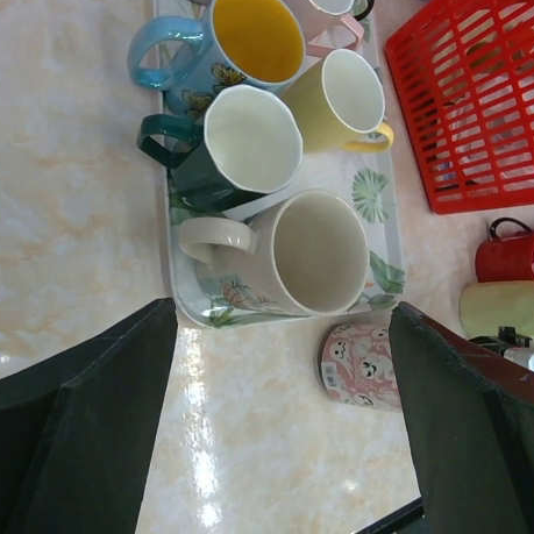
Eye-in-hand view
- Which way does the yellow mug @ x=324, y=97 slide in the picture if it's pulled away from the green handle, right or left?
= right
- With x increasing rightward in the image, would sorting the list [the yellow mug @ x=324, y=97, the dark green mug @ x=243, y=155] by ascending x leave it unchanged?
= no
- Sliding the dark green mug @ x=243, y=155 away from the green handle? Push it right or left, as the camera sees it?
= right
